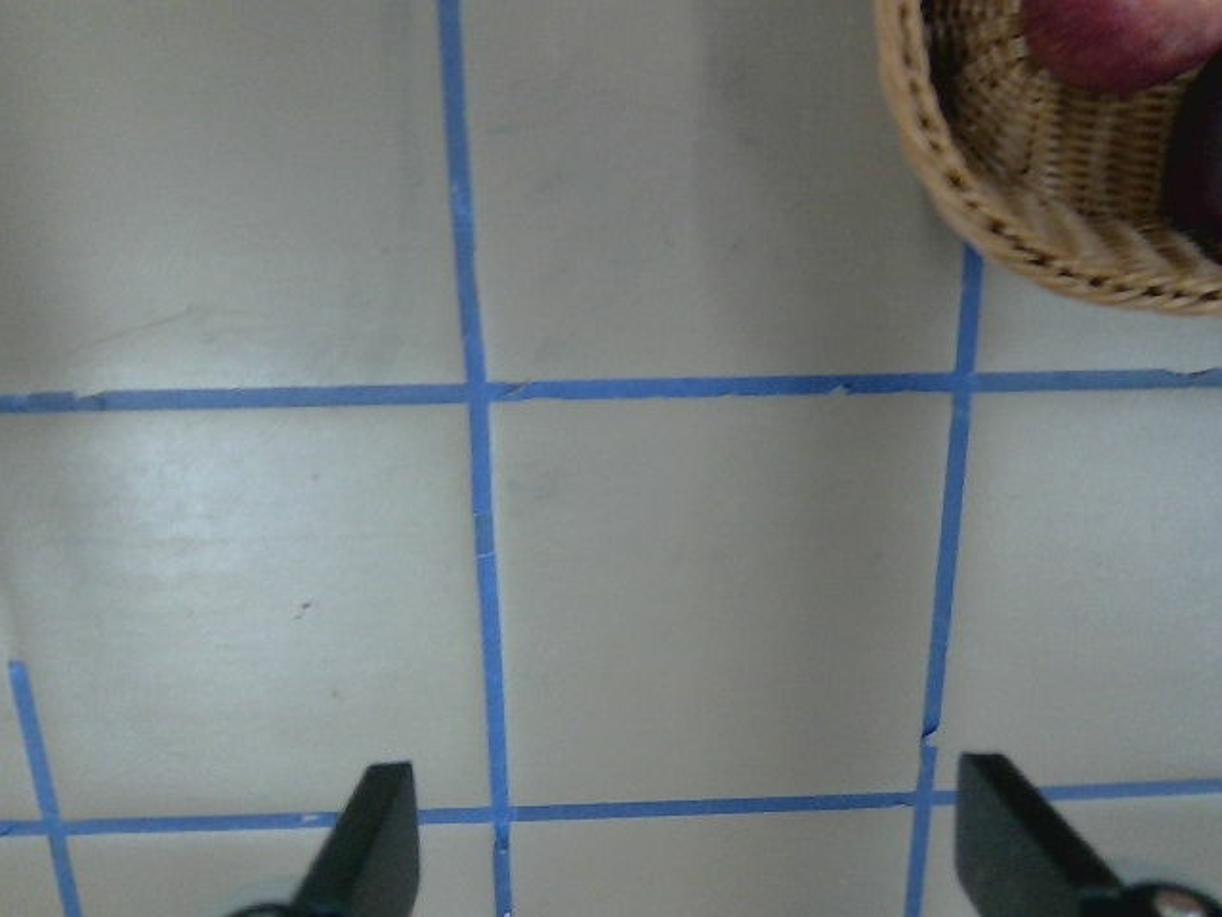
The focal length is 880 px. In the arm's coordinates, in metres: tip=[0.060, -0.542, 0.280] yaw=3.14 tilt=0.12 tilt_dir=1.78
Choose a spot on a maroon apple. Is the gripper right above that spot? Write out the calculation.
Maroon apple: at (1104, 46)
Going straight down, the gripper lands at: (626, 456)
Gap right in the image ≈ 0.204 m
Gap up in the image ≈ 0.179 m
Image right, in the arm's axes = (cos(yaw), sin(yaw)) = (cos(3.14), sin(3.14)) = (-1.000, 0.002)
Image up, in the arm's axes = (-sin(yaw), cos(yaw)) = (-0.002, -1.000)
Move = gap right * image right + gap up * image up = 0.204 * (-1.000, 0.002) + 0.179 * (-0.002, -1.000) = (-0.204, -0.179) m
Target = tip + move = (0.060, -0.542) + (-0.204, -0.179) = (-0.144, -0.721) m
Length of the move = sqrt((-0.204)^2 + (-0.179)^2) = 0.271 m
Lined up (within 0.02 m)? 0.271 >= 0.02, so no
